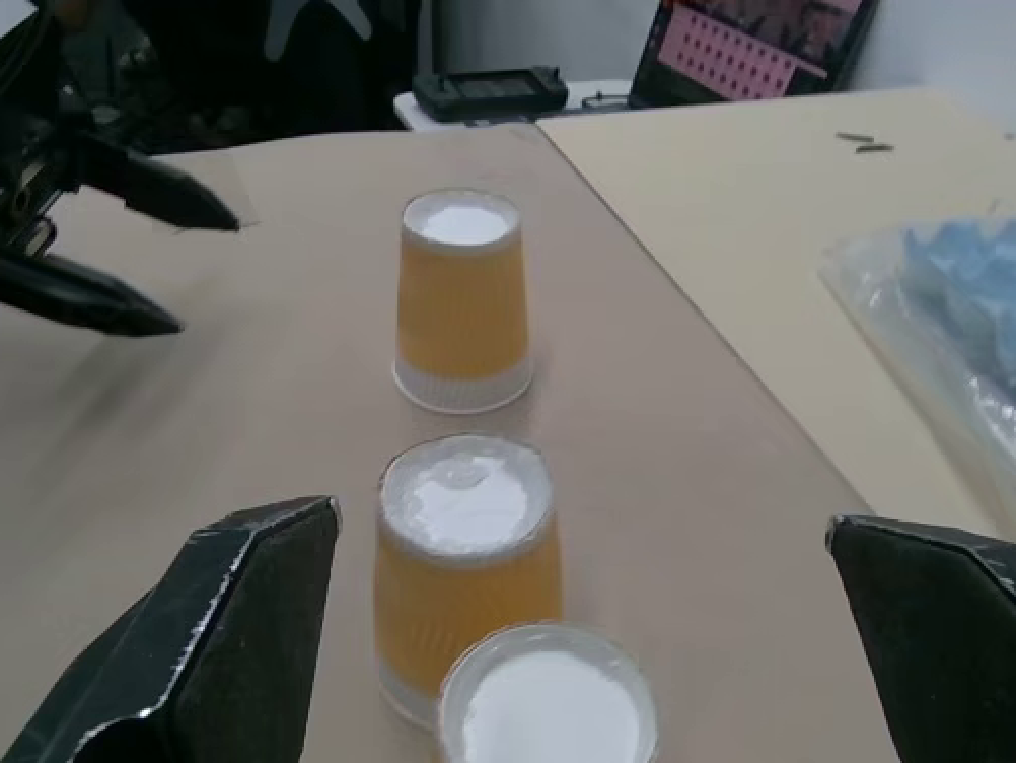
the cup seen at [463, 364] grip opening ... 5.8 centimetres
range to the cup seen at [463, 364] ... 37.1 centimetres
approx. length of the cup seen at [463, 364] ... 10.3 centimetres
